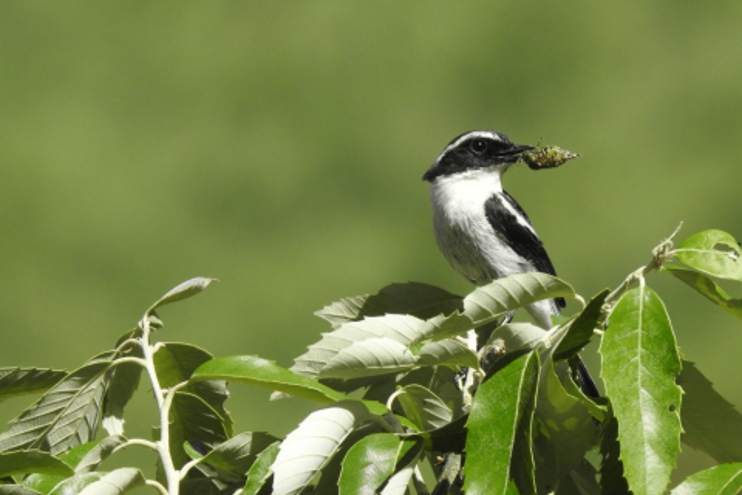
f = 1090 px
Quick check: width of the bird located at <490, 220>?
~4.1 cm
Distance of the bird located at <490, 220> from the lens?
~48.3 cm
